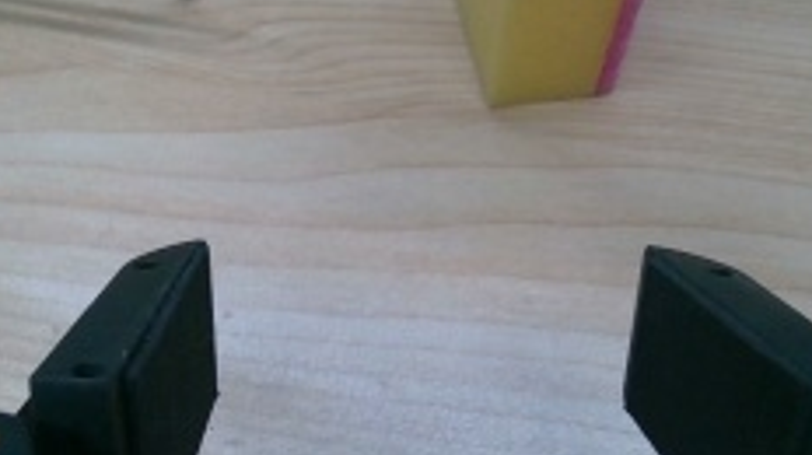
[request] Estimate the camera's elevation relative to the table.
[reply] The camera is 0.126 metres above the table.
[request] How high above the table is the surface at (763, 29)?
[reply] Measured up from the table, the surface at (763, 29) is at 0.000 metres.
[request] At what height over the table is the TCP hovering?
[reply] To bring its tips level with the table, the hand must descend 0.030 metres.
